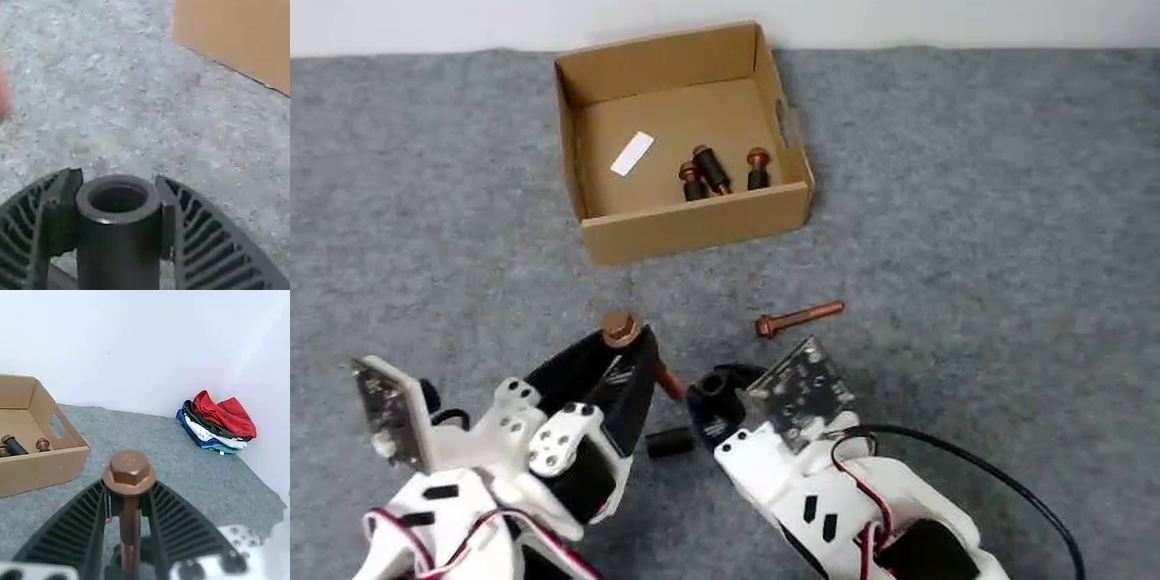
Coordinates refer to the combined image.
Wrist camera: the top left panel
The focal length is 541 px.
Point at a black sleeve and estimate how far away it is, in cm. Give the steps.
Location: (115, 259)
Opposite edges: (76, 264), (159, 264)
Apparent span = 159 - 76 = 83 px
True span ≈ 1.9 cm
Distance = focal length · true span / apparent span = 541 · 1.9 / 83 = 12.4 cm
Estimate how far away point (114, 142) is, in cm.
29.1
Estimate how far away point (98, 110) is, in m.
0.30
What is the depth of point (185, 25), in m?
0.33
